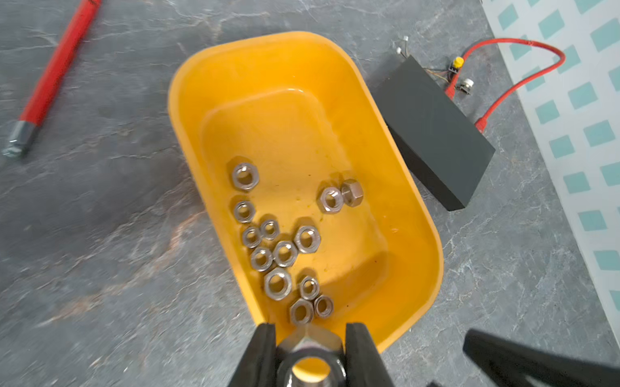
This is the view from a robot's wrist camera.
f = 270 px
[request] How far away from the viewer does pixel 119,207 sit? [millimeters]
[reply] 218 millimeters
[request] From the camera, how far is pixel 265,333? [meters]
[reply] 0.078 meters
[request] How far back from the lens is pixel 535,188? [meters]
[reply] 0.403 meters
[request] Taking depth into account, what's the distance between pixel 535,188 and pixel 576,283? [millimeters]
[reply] 133 millimeters
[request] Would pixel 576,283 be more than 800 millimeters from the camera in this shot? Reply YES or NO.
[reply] NO
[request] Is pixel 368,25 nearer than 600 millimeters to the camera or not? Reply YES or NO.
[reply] YES
